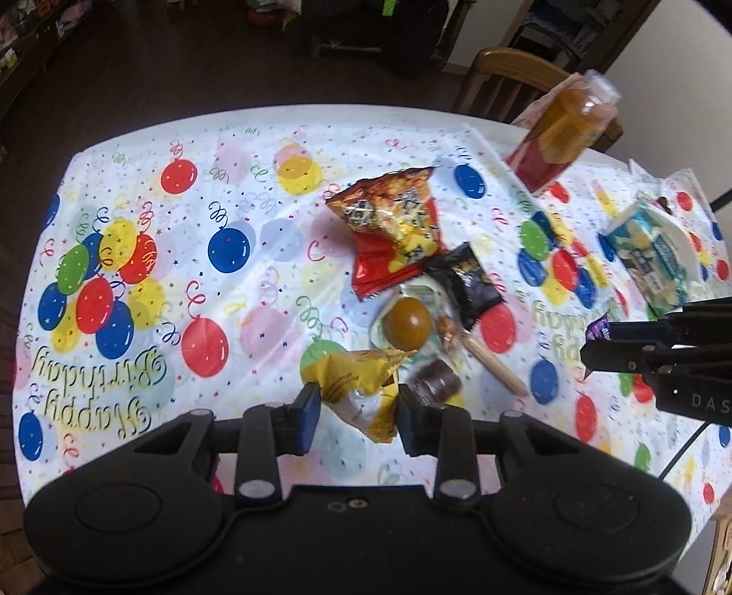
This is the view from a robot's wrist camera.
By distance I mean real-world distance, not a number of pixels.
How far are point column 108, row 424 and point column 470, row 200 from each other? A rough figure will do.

Approx. 42 cm

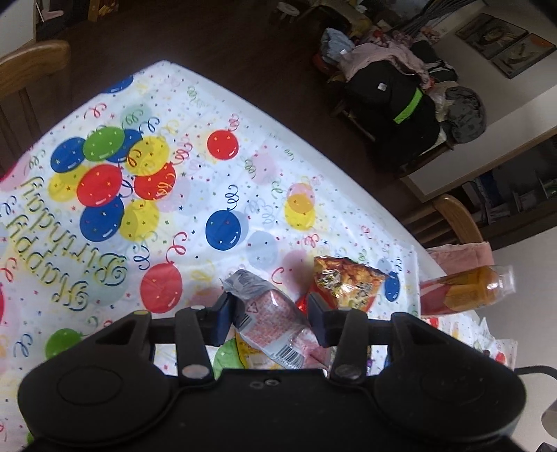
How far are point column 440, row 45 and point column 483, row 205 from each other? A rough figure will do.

Approx. 243 cm

